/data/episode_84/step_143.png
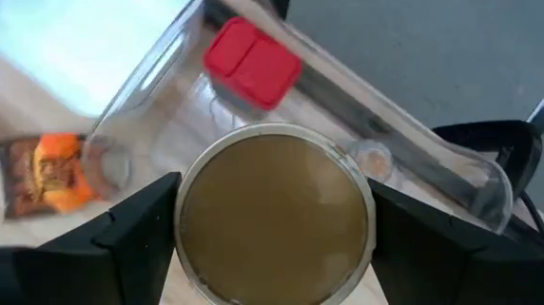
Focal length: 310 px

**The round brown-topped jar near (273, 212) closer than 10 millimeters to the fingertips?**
no

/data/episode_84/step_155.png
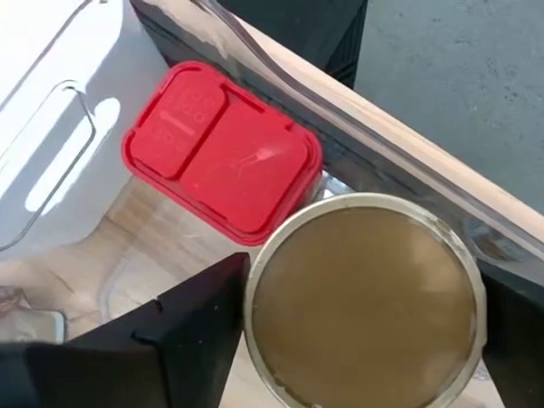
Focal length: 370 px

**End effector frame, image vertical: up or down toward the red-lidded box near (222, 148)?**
up

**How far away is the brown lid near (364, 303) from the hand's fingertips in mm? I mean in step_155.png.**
24 millimeters

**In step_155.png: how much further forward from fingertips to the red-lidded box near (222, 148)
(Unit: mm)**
35 millimeters

